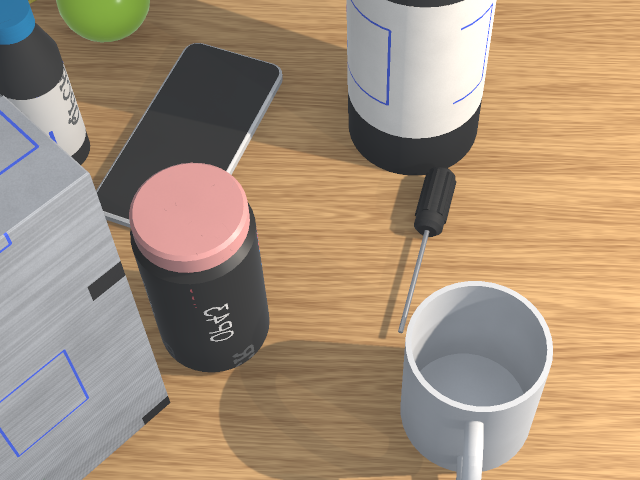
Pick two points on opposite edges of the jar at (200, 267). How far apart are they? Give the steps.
Real size: about 6.4 cm
Opposite edges: (144, 285), (259, 249)
Size in pixels = sqrt((259 - 144)^2 + (285 - 249)^2) = 121 px
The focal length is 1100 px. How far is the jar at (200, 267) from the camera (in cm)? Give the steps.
Depth = focal length * real size / size in pixels = 1100 * 6.4 / 121 = 58.2 cm
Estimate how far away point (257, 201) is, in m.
0.72
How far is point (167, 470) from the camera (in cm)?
62.0
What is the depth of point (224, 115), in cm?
74.7
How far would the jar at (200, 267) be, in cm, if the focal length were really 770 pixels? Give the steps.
Depth = focal length * real size / size in pixels = 770 * 6.4 / 121 = 40.7 cm
